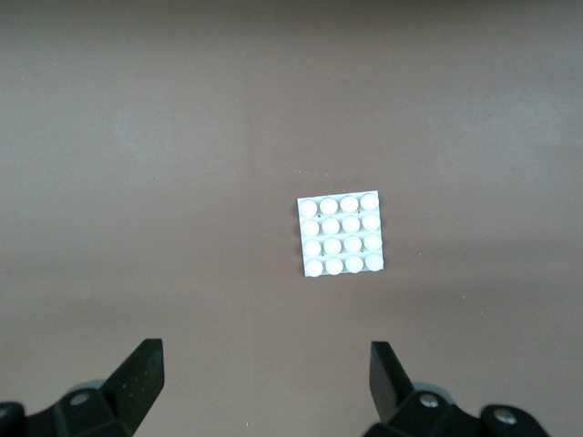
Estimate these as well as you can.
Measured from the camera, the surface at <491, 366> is 58.0 centimetres away.
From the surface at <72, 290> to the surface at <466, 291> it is 65.8 centimetres.
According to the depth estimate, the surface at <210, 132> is 55.6 centimetres from the camera.
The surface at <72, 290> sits 59.4 centimetres from the camera.
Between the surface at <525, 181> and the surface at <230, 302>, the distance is 50.8 centimetres.
